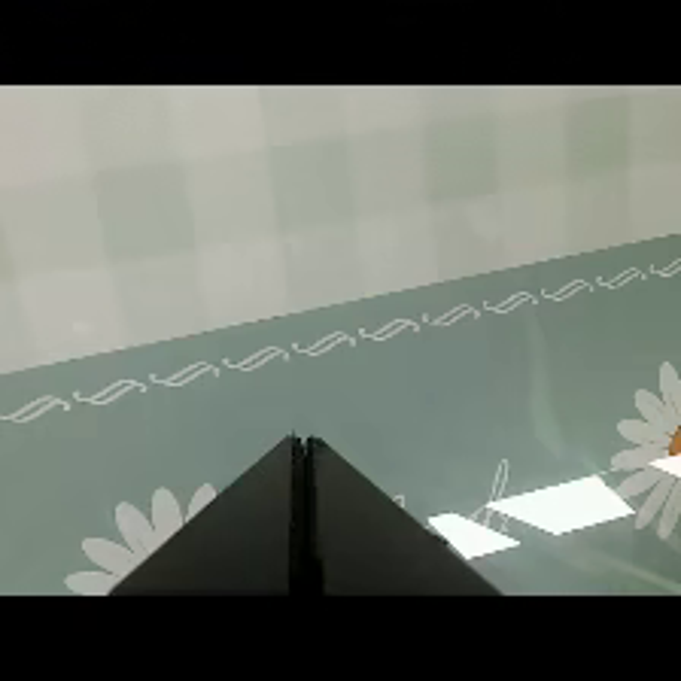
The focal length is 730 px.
Depth comparison between point (25, 159) and point (348, 454): which is farther?
Point (348, 454)
How far is point (25, 126) from me, looking through this camera? A rough figure will do.
303 millimeters
Tell me the distance between point (348, 454) and point (411, 135). A rough figure will do.
164 millimeters
How far off is point (186, 503) from whoever took this picture? A rough figure will do.
361 millimeters
From the camera, how far is point (250, 183)? A rough figure will do.
336 millimeters
In this picture, how far from the camera is point (411, 135)? A rough figure will do.
353 millimeters
From this vantage point, how far off is point (402, 332)? A rough figure will do.
376 millimeters
I need the actual distance from point (186, 503) to point (25, 126), not the on-screen one. A rough figure will do.
187 millimeters
